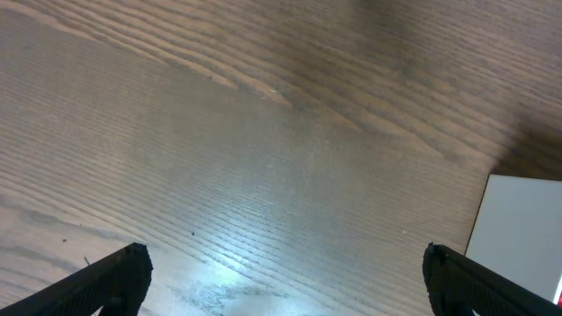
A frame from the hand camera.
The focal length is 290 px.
**Does pixel 545,248 or pixel 523,156 sit farther from the camera?**
pixel 523,156

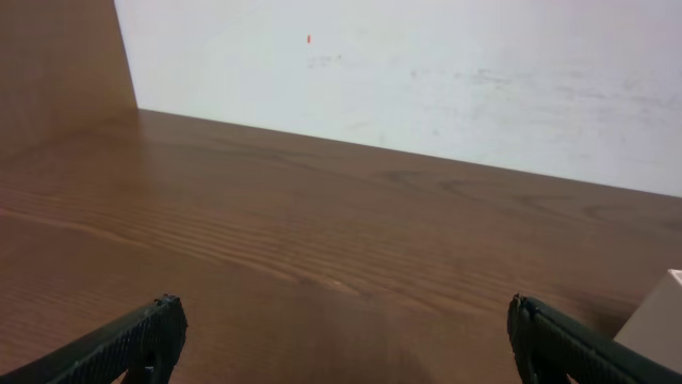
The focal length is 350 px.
**Does pixel 211,44 or pixel 205,213 sit farther from the camera?**
pixel 211,44

